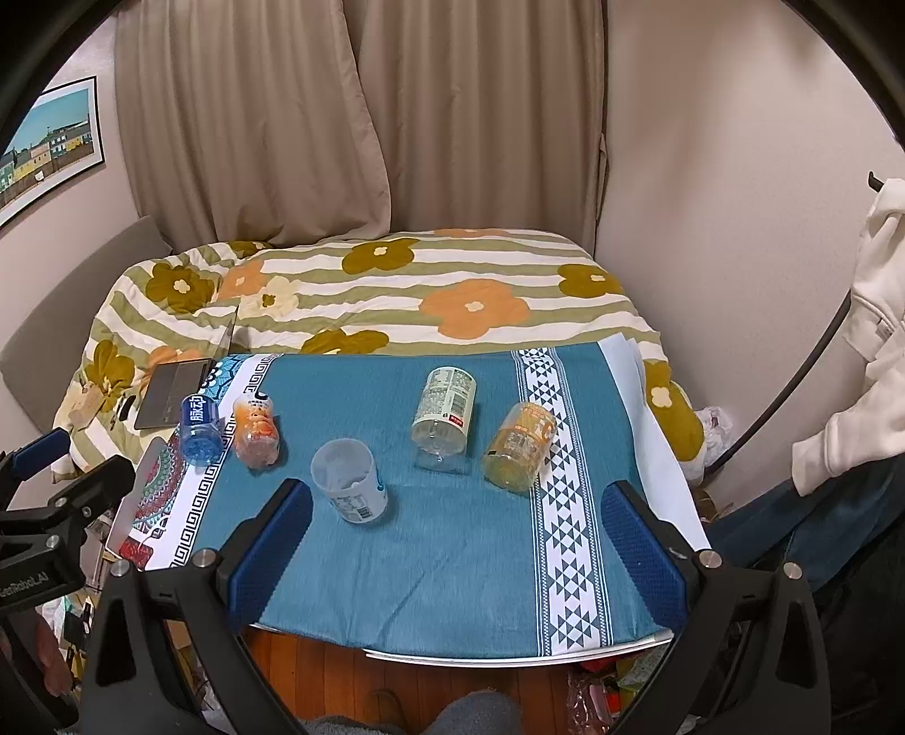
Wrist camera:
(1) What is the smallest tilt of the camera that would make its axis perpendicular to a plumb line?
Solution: 42 deg
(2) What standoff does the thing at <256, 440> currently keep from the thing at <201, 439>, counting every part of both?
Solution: 0.033 m
